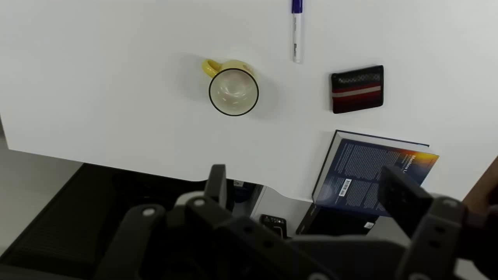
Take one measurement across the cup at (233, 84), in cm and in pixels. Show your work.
Actual size: about 9.9 cm
Edges: (208, 91), (256, 79)
Size in the image = sqrt((256 - 208)^2 + (91 - 79)^2) = 49 px
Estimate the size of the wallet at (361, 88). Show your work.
Actual size: about 10.8 cm
Edges: (331, 94), (383, 85)
Size in the image = sqrt((383 - 331)^2 + (94 - 85)^2) = 53 px
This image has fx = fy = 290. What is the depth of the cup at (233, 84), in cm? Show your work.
Depth = focal length * actual size / size in the image = 290 * 9.9 / 49 = 58.6 cm
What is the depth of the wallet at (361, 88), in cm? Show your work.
Depth = focal length * actual size / size in the image = 290 * 10.8 / 53 = 59.1 cm
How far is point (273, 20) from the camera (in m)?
0.560
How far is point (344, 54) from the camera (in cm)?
59.0
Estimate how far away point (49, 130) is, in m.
0.691
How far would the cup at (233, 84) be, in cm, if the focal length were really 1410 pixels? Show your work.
Depth = focal length * actual size / size in the image = 1410 * 9.9 / 49 = 284.9 cm
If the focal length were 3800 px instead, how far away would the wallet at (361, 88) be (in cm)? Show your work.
Depth = focal length * actual size / size in the image = 3800 * 10.8 / 53 = 774.3 cm
